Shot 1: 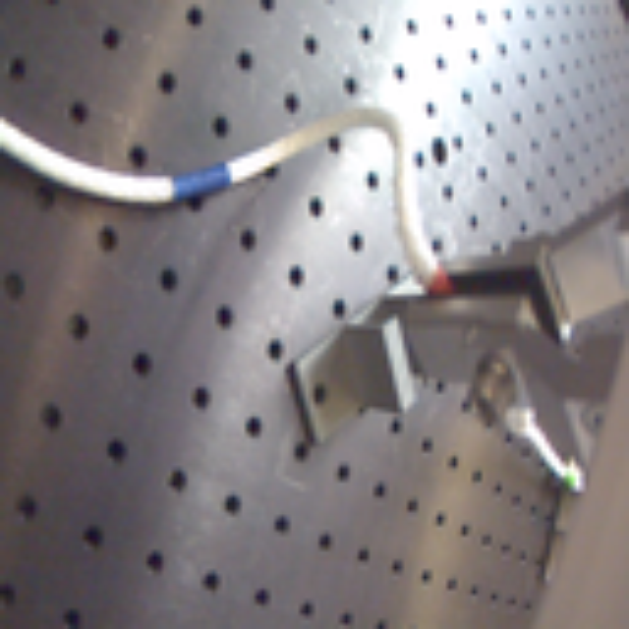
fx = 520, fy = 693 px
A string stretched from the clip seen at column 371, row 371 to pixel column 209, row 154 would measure 9 centimetres.
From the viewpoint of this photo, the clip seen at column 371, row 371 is 22 centimetres away.
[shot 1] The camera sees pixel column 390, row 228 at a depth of 24 centimetres.
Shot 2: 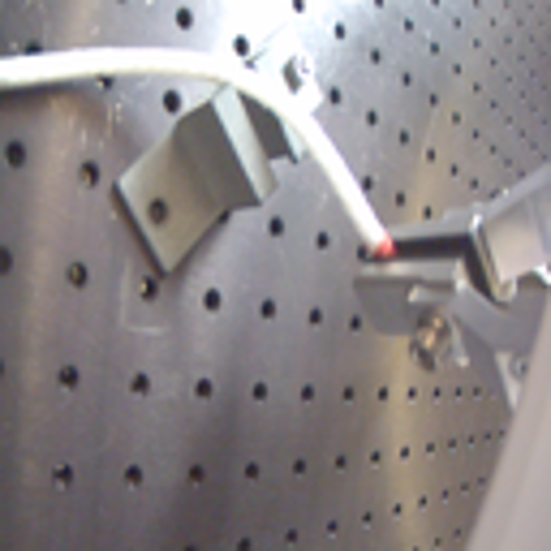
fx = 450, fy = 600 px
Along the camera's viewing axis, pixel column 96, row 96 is 13 centimetres out.
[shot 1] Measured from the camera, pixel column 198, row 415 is 19 centimetres away.
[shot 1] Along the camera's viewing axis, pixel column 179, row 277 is 18 centimetres out.
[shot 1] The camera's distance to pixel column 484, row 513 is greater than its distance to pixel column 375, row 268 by 6 centimetres.
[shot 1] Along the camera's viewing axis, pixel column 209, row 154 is 19 centimetres out.
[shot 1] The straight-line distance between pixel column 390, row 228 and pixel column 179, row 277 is 11 centimetres.
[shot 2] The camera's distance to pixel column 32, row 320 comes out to 13 centimetres.
